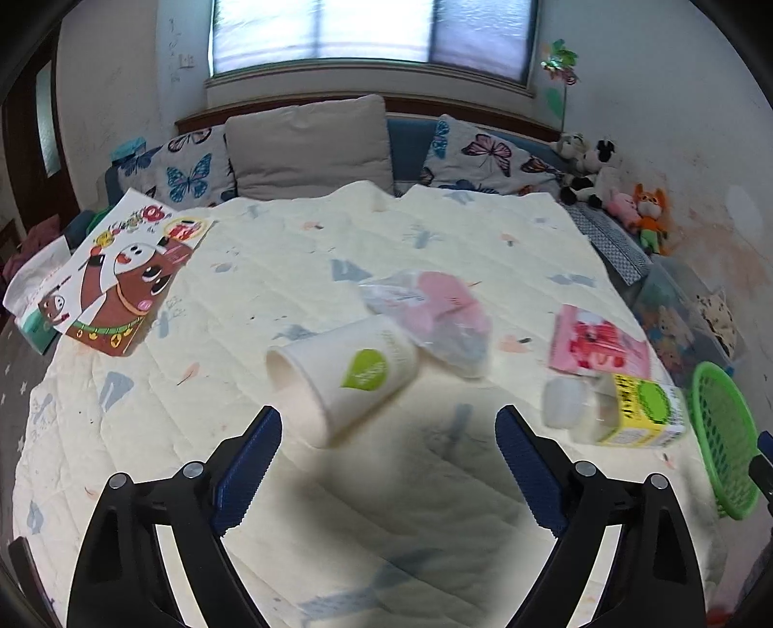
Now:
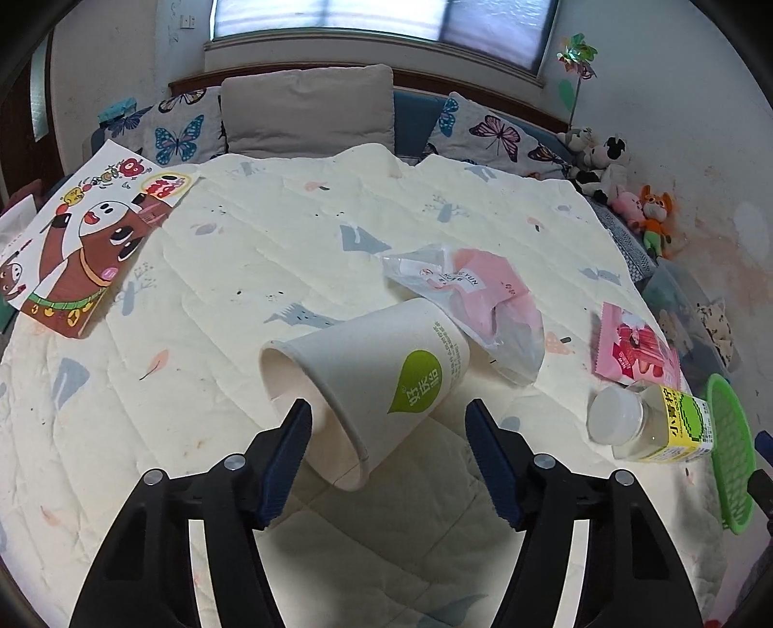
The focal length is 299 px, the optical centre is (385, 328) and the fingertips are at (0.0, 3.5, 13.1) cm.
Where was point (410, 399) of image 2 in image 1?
[359, 380]
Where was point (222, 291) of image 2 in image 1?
[239, 317]
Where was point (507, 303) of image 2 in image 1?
[454, 312]
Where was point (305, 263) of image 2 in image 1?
[302, 292]
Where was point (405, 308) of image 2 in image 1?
[363, 322]
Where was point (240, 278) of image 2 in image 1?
[252, 307]
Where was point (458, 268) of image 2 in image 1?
[415, 289]
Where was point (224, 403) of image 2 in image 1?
[242, 398]
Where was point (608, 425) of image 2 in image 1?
[556, 411]
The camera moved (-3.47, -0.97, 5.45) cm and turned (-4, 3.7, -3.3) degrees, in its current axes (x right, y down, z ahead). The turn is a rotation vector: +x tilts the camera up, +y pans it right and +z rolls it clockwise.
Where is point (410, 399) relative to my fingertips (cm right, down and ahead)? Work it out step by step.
In image 1: (359, 380)
Lens distortion: small
With the camera's turn undone = (359, 380) rotated by (4, -3.7, 3.3) degrees = (337, 357)
Disparity in x = 337 - 410 = -73 px
Pixels from centre = 337 - 385 = -48 px
Depth = (focal length · move right - pixels from centre · move ahead) / disparity = (299 · (-3.47) - (-48) · 5.45) / (-73) = (-1037.53 - (-261.6)) / (-73) = -775.93 / (-73) = 10.6 cm
Right of the camera = (x - centre x) · depth / focal length = (410 - 385) · 10.6 / 299 = 0.9 cm
Down from the camera = (y - centre y) · depth / focal length = (399 - 328) · 10.6 / 299 = 2.5 cm
Offset = (right, down, depth) - fingertips = (0.9, 2.5, 10.6) - (0.0, 3.5, 13.1) = (0.9, -1.0, -2.5) cm
Would closing now pinch that exact spot? maybe
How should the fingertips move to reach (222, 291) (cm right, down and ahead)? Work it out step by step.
In image 1: (239, 317)
Lens distortion: too large to triangulate
Depth ≈ 19.4 cm
Right of the camera ≈ -11.9 cm
Down from the camera ≈ -2.7 cm
Offset = (right, down, depth) - fingertips = (-11.9, -2.7, 19.4) - (0.0, 3.5, 13.1) = (-11.9, -6.2, 6.3) cm
Would closing now pinch that exact spot? no
